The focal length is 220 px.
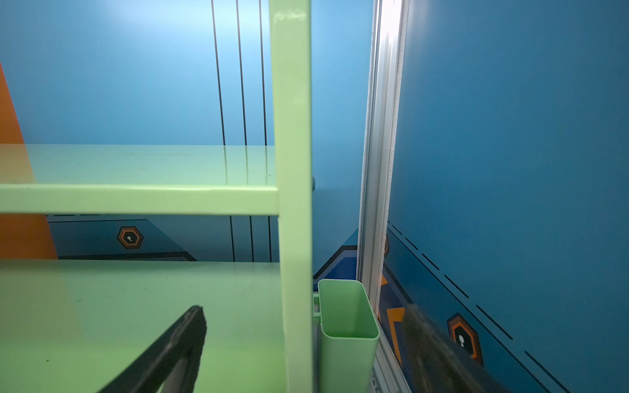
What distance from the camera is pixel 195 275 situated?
0.28 meters

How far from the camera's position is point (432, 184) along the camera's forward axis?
272 millimetres

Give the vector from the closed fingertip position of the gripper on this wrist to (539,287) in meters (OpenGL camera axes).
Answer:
(0.165, -0.014, -0.061)

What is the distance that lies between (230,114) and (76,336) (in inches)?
12.40

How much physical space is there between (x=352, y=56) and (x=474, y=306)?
1.189 feet

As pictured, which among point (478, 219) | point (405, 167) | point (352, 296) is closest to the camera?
point (478, 219)

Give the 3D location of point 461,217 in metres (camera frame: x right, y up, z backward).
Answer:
(0.160, -0.027, -0.227)

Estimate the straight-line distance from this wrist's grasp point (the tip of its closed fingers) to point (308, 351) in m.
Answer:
0.02

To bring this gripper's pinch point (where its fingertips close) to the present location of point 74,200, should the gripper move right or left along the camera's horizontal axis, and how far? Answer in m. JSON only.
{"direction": "left", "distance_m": 0.087}

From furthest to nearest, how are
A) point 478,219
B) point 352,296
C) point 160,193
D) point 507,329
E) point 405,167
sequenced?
point 405,167, point 352,296, point 478,219, point 507,329, point 160,193

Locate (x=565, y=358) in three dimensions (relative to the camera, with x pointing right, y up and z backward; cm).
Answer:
(16.5, -10.1, -14.1)

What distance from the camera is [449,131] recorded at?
241 millimetres

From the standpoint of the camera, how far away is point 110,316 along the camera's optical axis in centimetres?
22.0

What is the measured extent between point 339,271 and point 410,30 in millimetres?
415

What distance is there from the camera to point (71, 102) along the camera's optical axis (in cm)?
35.7

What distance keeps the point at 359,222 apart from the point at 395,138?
0.17 m

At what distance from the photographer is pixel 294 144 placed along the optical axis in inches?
2.97

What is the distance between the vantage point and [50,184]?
8.3 centimetres

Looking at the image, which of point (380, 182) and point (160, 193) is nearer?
point (160, 193)

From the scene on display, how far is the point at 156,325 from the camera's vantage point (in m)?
0.21

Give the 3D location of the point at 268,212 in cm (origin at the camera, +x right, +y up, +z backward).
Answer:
(-1.4, -0.8, -8.3)

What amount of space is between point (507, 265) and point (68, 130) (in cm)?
60.7

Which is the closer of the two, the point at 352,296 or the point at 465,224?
the point at 465,224

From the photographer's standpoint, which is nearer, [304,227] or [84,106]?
[304,227]

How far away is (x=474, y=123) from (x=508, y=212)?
0.272ft

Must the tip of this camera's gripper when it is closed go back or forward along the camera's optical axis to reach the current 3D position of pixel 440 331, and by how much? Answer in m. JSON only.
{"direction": "back", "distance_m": 0.019}

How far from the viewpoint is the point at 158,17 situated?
339 mm
